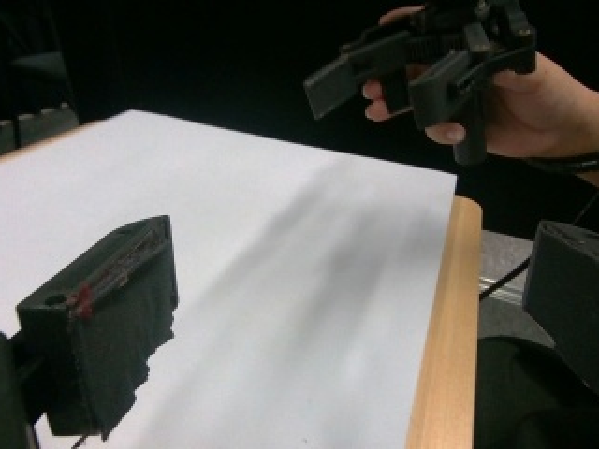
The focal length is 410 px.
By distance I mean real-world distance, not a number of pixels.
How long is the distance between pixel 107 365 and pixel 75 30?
1.579 meters

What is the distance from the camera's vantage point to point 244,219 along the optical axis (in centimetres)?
40.3

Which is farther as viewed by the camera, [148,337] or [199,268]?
[199,268]

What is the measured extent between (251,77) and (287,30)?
0.189 metres

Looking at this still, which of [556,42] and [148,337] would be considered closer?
[148,337]

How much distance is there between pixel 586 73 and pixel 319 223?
2.868 ft

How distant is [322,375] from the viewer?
257 millimetres

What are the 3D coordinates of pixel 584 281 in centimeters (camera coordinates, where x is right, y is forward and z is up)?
(5.6, 7.7, -1.1)

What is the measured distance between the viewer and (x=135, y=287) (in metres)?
0.082

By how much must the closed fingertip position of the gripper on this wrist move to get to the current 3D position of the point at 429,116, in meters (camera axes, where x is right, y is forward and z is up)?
(0.049, 0.081, 0.060)

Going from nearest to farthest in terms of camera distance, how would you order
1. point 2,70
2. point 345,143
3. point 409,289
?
point 409,289 → point 345,143 → point 2,70

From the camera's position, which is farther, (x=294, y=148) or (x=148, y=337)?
(x=294, y=148)

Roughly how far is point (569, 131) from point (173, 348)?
0.324 meters

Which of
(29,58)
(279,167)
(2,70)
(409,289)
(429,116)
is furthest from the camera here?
(2,70)

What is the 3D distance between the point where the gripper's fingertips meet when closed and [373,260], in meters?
0.253

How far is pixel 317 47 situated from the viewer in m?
1.127

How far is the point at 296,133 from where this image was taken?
1.294m

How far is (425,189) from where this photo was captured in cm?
47.2

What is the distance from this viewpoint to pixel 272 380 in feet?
0.828

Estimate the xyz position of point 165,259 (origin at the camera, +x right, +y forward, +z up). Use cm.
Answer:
(-3.1, 9.4, -0.8)

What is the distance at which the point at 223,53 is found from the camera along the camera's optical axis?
49.64 inches

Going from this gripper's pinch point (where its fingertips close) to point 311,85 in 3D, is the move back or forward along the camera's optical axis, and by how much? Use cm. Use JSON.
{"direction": "forward", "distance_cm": 13.3}

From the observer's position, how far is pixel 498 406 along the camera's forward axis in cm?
28.2

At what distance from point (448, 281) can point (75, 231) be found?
0.343 meters

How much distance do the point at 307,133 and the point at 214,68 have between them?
0.369m

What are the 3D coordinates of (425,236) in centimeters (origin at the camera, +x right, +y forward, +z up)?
(12.4, 39.4, -1.2)

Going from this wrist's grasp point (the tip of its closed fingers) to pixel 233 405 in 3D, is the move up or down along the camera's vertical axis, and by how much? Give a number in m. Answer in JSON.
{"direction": "down", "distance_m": 0.098}
